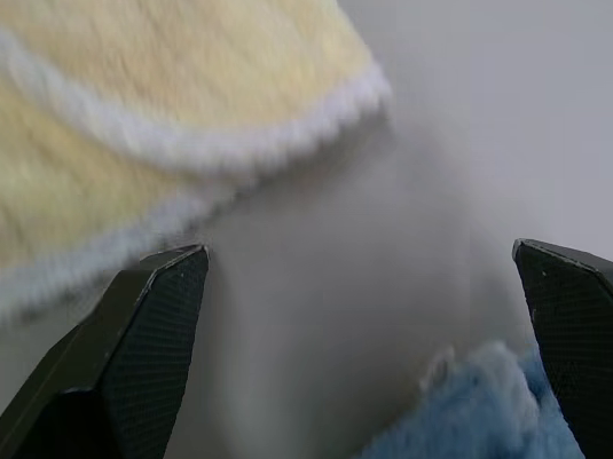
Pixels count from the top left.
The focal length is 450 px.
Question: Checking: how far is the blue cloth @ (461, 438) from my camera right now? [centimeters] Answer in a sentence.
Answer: Along the camera's viewing axis, the blue cloth @ (461, 438) is 9.2 cm out.

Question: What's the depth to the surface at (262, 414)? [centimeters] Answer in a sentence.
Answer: The camera is separated from the surface at (262, 414) by 10.0 cm.

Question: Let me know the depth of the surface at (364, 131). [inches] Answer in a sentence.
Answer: Measured from the camera, the surface at (364, 131) is 4.9 in away.

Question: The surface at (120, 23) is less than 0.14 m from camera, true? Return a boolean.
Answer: True

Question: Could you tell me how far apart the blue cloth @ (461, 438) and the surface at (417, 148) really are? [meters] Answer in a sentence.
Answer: The estimated distance from the surface at (417, 148) to the blue cloth @ (461, 438) is 0.079 m.

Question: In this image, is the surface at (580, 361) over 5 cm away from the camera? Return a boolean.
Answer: True

